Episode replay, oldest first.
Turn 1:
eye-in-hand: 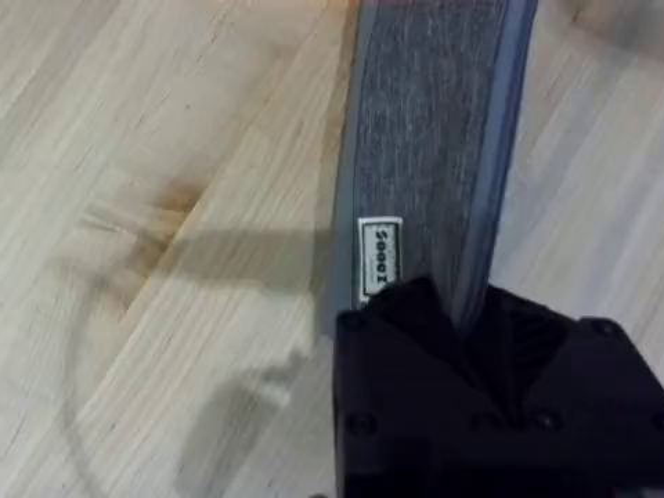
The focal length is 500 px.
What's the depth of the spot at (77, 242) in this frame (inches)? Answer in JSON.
{"answer_in": 10.0}
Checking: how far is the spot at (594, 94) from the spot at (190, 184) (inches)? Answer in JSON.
{"answer_in": 8.9}
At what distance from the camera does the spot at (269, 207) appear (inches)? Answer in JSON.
{"answer_in": 10.3}
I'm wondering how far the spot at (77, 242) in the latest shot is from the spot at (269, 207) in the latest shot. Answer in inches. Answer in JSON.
{"answer_in": 3.9}
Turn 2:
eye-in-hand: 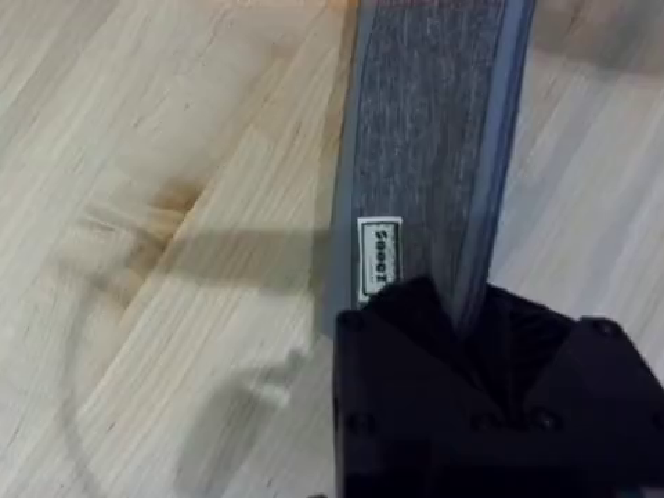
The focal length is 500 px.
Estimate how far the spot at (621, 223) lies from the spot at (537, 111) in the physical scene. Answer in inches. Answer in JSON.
{"answer_in": 3.0}
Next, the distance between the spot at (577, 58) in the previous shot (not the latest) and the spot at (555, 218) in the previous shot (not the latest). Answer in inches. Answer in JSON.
{"answer_in": 3.6}
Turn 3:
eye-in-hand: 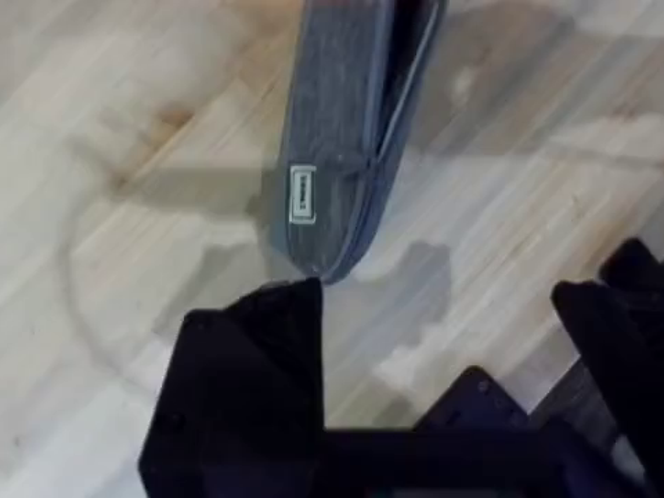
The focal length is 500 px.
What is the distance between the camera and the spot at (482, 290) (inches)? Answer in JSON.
{"answer_in": 16.1}
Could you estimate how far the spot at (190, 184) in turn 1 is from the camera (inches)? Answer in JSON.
{"answer_in": 10.2}
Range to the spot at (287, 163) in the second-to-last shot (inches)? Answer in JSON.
{"answer_in": 10.4}
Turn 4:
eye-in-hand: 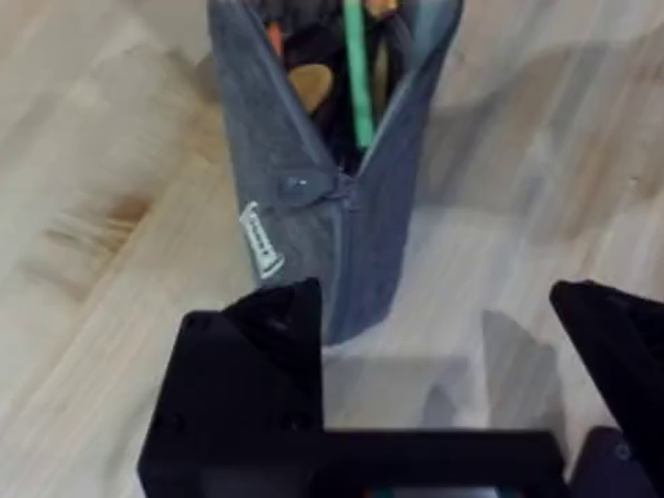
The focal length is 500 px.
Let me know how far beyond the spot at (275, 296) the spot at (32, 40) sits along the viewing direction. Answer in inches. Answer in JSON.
{"answer_in": 6.1}
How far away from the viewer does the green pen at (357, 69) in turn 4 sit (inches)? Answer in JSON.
{"answer_in": 11.0}
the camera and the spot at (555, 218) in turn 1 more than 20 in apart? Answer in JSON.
{"answer": false}
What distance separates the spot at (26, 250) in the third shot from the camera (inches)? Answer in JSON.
{"answer_in": 13.2}
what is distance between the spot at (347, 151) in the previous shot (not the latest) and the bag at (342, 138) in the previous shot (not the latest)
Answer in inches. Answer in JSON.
{"answer_in": 0.4}
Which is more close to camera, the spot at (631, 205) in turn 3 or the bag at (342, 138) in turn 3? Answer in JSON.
{"answer": "bag at (342, 138) in turn 3"}
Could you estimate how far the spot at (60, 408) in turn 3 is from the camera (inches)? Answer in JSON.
{"answer_in": 13.6}
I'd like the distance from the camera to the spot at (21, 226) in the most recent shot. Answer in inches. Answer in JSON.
{"answer_in": 11.8}
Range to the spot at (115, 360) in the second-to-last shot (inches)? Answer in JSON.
{"answer_in": 13.9}
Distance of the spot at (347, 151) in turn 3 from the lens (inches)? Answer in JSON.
{"answer_in": 11.3}
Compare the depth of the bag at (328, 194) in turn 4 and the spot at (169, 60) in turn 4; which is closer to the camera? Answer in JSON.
{"answer": "bag at (328, 194) in turn 4"}
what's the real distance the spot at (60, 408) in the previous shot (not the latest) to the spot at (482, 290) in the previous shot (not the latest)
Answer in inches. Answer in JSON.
{"answer_in": 12.8}
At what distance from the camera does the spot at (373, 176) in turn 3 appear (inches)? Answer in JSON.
{"answer_in": 11.1}
